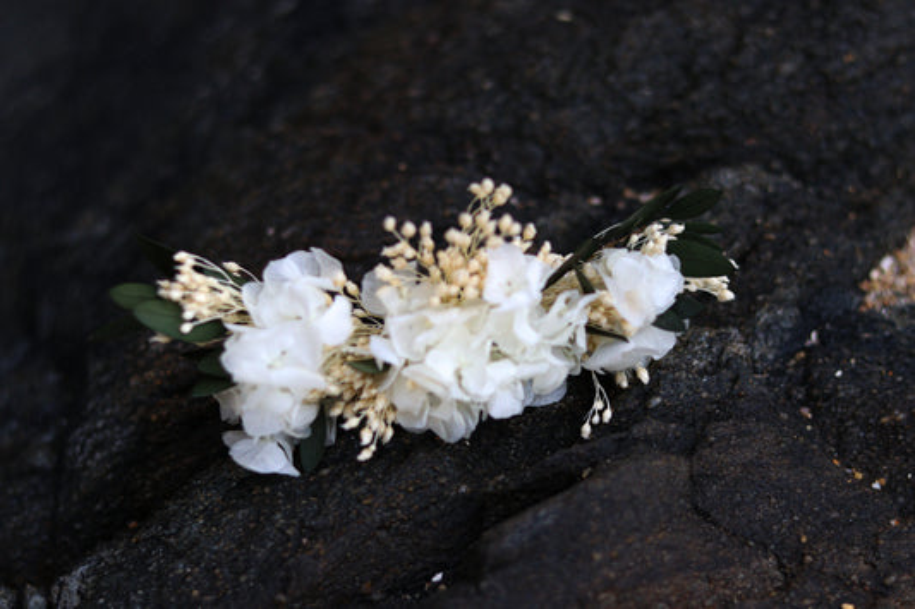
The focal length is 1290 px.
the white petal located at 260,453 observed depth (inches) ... 12.4
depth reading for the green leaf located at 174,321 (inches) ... 11.9
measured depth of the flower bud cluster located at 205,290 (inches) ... 11.7
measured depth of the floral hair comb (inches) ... 11.8
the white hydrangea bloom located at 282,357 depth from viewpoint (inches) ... 11.6
